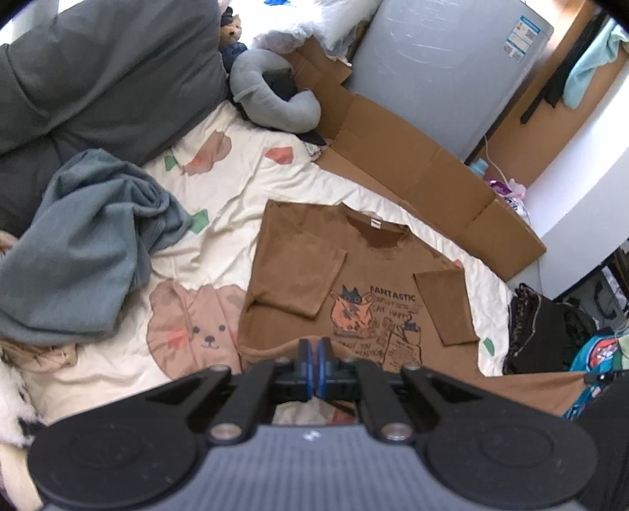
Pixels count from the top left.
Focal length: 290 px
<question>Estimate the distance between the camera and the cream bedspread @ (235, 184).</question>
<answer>approximately 0.577 metres</answer>
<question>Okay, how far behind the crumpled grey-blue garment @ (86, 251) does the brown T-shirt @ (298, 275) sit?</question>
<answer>approximately 0.250 metres</answer>
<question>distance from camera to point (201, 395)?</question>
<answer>approximately 0.078 metres</answer>
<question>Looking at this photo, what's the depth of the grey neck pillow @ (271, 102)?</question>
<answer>approximately 0.591 metres</answer>
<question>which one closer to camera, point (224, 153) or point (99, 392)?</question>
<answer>point (99, 392)</answer>
